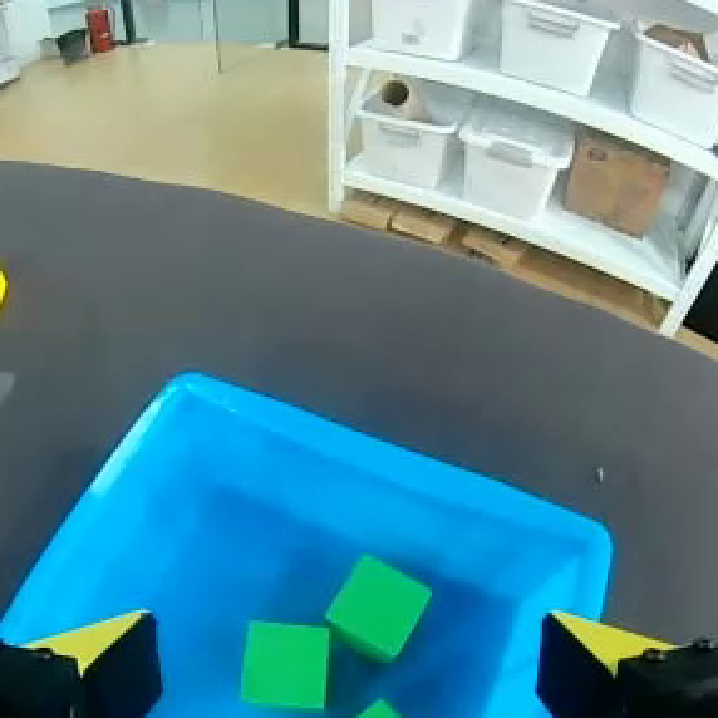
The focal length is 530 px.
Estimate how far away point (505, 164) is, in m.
1.246
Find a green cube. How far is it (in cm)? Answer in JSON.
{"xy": [377, 608], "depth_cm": 18.3}
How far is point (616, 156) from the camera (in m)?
1.193
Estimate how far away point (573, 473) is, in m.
0.261
